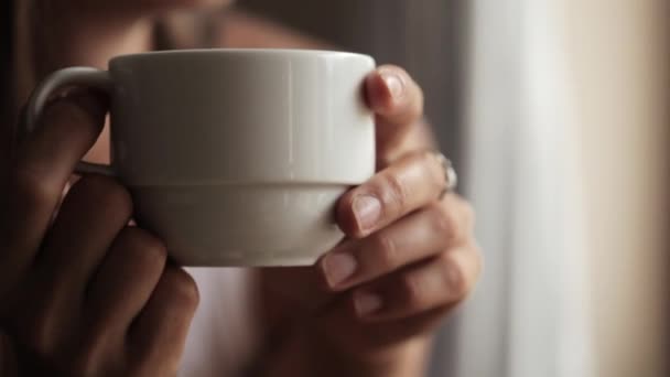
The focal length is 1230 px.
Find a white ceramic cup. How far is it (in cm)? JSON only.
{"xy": [235, 149], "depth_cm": 34.3}
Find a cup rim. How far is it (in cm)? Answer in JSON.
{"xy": [244, 53], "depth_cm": 34.2}
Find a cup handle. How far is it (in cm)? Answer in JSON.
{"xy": [60, 84], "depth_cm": 36.3}
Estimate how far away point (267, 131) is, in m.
0.346
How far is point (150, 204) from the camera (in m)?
0.358
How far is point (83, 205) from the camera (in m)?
0.356
